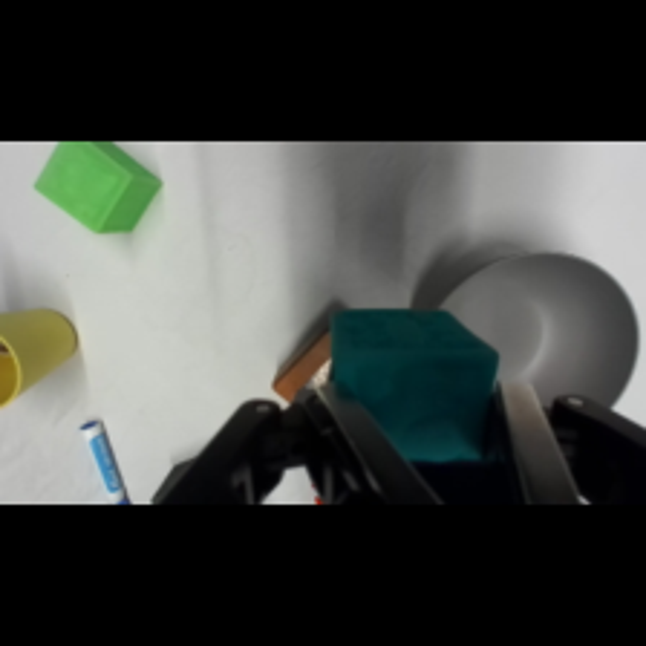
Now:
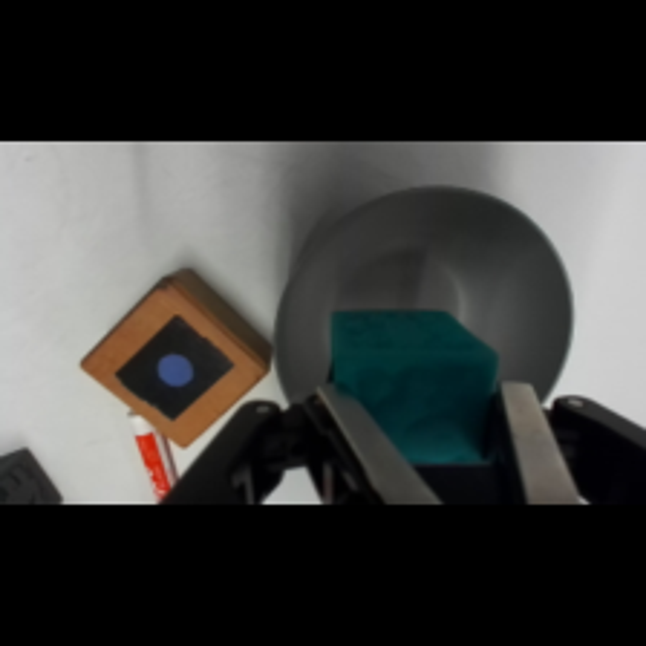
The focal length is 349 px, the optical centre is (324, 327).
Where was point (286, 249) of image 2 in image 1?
[405, 294]
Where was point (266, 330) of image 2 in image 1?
hidden
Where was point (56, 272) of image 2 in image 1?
[244, 322]
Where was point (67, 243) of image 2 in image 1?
[253, 302]
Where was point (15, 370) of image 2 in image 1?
[213, 392]
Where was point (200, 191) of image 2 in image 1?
[344, 259]
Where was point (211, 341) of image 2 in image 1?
hidden
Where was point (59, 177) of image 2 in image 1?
[249, 258]
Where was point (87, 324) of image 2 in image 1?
[263, 357]
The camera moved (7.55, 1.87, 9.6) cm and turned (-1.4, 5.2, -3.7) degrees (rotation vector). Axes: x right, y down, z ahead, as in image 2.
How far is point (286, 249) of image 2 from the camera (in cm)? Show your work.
Match in image 1: (405, 294)
Lens distortion: small
With the camera's turn undone = (405, 294) rotated by (1.4, -5.2, 3.7) degrees = (375, 290)
Shift in x = 375 - 286 = 89 px
Pixels from centre = 375 - 324 = 51 px
Depth = (focal length * move right - pixels from centre * move ahead) / shift = (349 * 7.55 - 51 * 9.6) / 89 = (2634.95 - 489.6) / 89 = 2145.35 / 89 = 24.1 cm
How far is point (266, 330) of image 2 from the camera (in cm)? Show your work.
Match in image 1: hidden, so can't triangulate
Depth by eye ~ 25.7 cm
